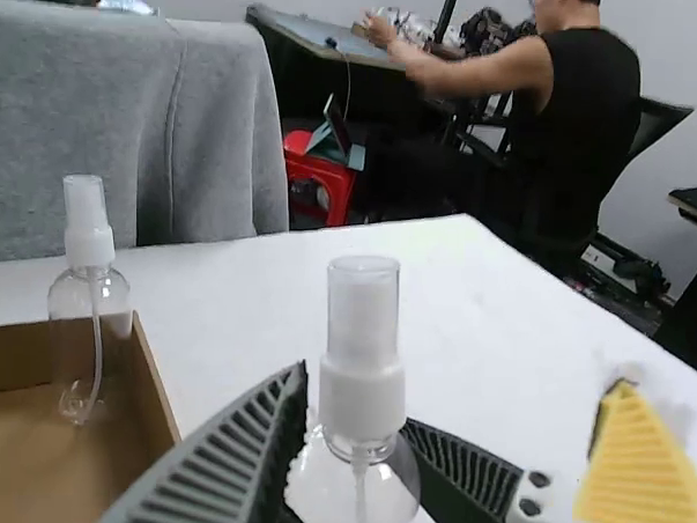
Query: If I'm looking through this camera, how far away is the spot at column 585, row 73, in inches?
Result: 53.7
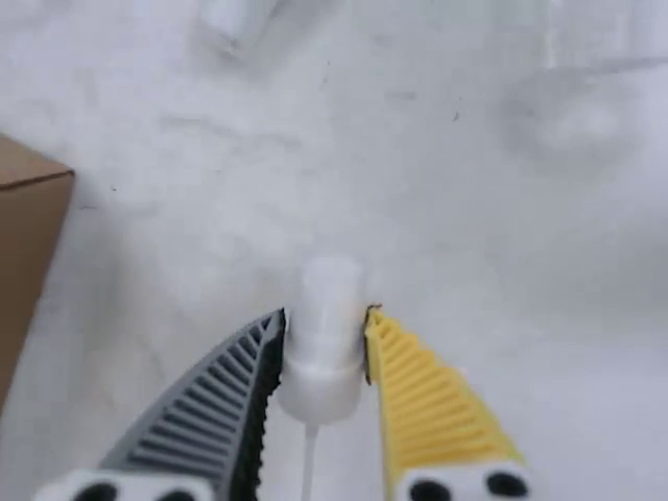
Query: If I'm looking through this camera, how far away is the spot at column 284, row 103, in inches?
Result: 6.4
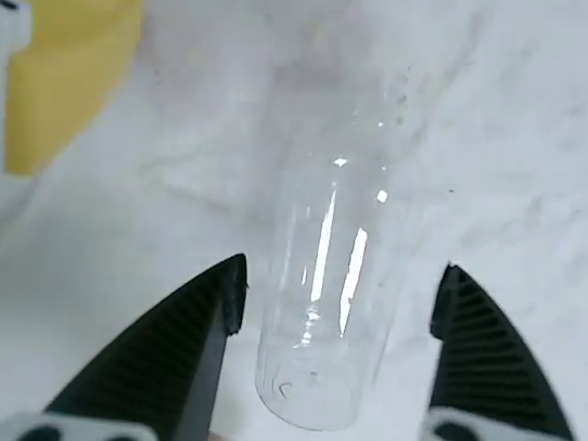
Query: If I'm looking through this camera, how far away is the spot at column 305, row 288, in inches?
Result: 7.6
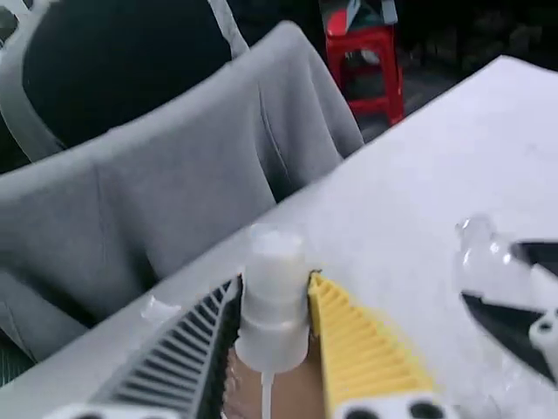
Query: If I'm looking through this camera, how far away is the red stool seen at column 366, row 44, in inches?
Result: 70.5
